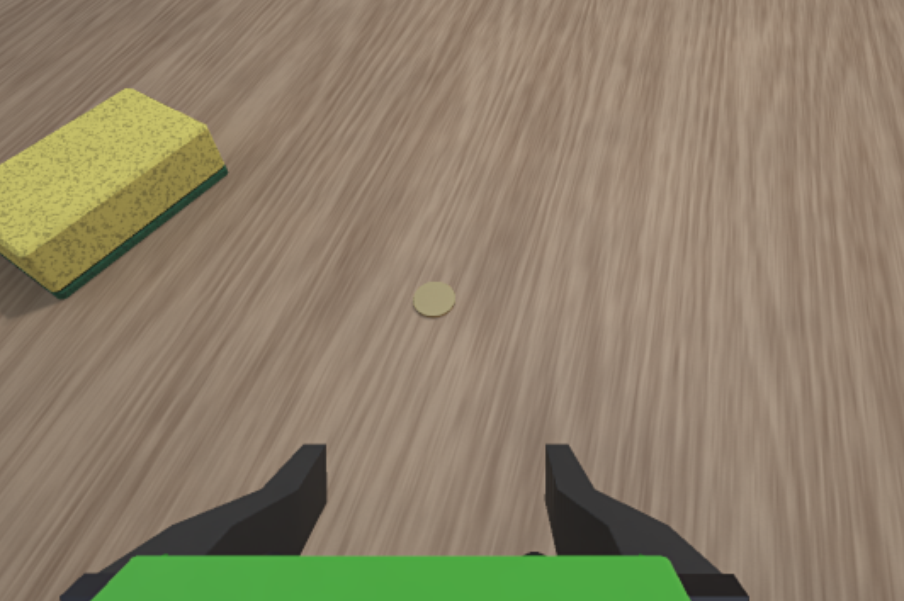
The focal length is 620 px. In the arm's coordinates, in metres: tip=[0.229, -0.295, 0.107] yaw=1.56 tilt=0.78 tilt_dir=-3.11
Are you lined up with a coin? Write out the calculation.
Coin: pixel (434, 299)
Where the gripper would land if lowered straight down: (465, 589)
Offset right in the image ≈ -0.017 m
Offset up in the image ≈ 0.130 m
Image right, in the arm's axes = (cos(yaw), sin(yaw)) = (cos(1.56), sin(1.56)) = (0.011, 1.000)
Image up, in the arm's axes = (-sin(yaw), cos(yaw)) = (-1.000, 0.011)
Move = offset right · image right + offset up · image up = -0.017 · (0.011, 1.000) + 0.130 · (-1.000, 0.011) = (-0.130, -0.016) m
New position = tip + move = (0.229, -0.295) + (-0.130, -0.016) = (0.099, -0.311) m
Distance to move = √((-0.130)² + (-0.016)²) = 0.131 m
Lined up (within 0.02 m)? 0.131 ≥ 0.02, so no
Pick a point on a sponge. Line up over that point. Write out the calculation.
Sponge: pixel (90, 189)
Where the gripper would land if lowered straight down: (465, 589)
Offset right in the image ≈ -0.195 m
Offset up in the image ≈ 0.180 m
Image right, in the arm's axes = (cos(yaw), sin(yaw)) = (cos(1.56), sin(1.56)) = (0.011, 1.000)
Image up, in the arm's axes = (-sin(yaw), cos(yaw)) = (-1.000, 0.011)
Move = offset right · image right + offset up · image up = -0.195 · (0.011, 1.000) + 0.180 · (-1.000, 0.011) = (-0.182, -0.193) m
New position = tip + move = (0.229, -0.295) + (-0.182, -0.193) = (0.047, -0.488) m
Distance to move = √((-0.182)² + (-0.193)²) = 0.265 m
Lined up to begin with (within 0.02 m)? 0.265 ≥ 0.02, so no
